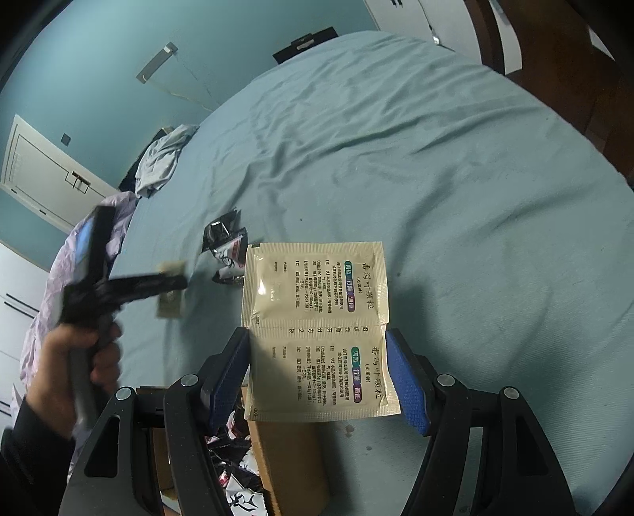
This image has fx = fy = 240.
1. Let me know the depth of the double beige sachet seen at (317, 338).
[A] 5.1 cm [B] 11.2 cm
[B]
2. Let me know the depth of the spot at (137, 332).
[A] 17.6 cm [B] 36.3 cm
[B]
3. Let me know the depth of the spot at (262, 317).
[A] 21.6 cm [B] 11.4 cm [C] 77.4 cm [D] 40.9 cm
[B]
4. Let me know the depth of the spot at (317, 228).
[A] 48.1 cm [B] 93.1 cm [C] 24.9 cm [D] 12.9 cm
[C]
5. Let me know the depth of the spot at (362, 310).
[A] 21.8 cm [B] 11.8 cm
[B]
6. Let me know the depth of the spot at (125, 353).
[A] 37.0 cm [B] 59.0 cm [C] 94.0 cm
[A]
